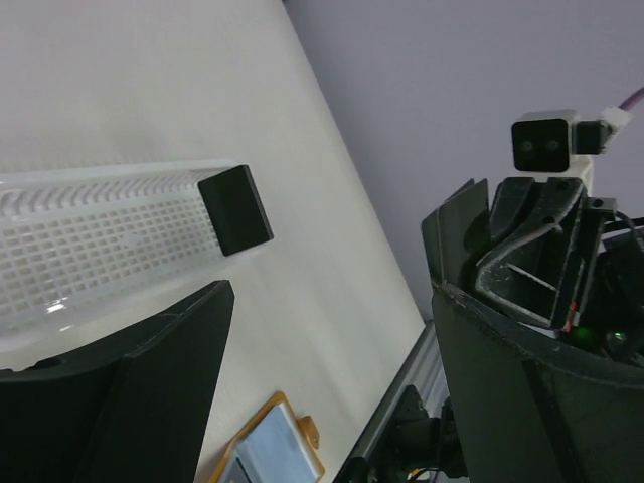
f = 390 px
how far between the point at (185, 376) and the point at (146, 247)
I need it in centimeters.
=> Approximately 27.8 centimeters.
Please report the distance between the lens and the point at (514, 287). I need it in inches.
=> Approximately 9.2 inches.
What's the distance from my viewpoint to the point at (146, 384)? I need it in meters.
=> Approximately 0.082 meters.
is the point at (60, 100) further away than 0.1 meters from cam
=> Yes.
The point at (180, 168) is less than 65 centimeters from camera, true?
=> Yes.
